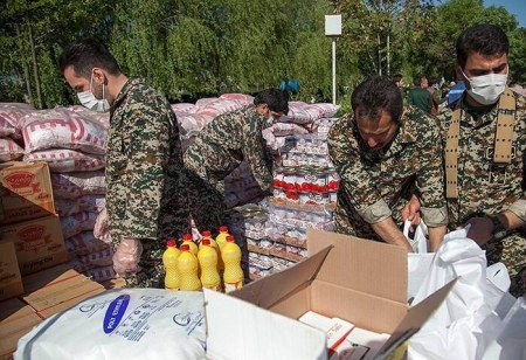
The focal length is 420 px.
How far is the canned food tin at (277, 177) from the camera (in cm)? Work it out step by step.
Endpoints: (280, 167), (279, 188)
Physical span ≈ 19.3 cm
Span in pixels = sqrt((280 - 279)^2 + (188 - 167)^2) = 21 px
Depth = focal length * physical span / span in pixels = 420 * 19.3 / 21 = 386.0 cm
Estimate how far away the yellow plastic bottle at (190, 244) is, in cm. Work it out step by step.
Endpoints: (182, 236), (198, 250)
Physical span ≈ 9.6 cm
Span in pixels = sqrt((198 - 182)^2 + (250 - 236)^2) = 21 px
Depth = focal length * physical span / span in pixels = 420 * 9.6 / 21 = 192.0 cm
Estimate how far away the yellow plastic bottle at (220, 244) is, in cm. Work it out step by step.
Endpoints: (227, 226), (220, 270)
Physical span ≈ 22.2 cm
Span in pixels = sqrt((227 - 220)^2 + (270 - 226)^2) = 45 px
Depth = focal length * physical span / span in pixels = 420 * 22.2 / 45 = 207.2 cm
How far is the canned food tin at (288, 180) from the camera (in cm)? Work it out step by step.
Endpoints: (289, 167), (288, 190)
Physical span ≈ 20.7 cm
Span in pixels = sqrt((289 - 288)^2 + (190 - 167)^2) = 23 px
Depth = focal length * physical span / span in pixels = 420 * 20.7 / 23 = 378.0 cm
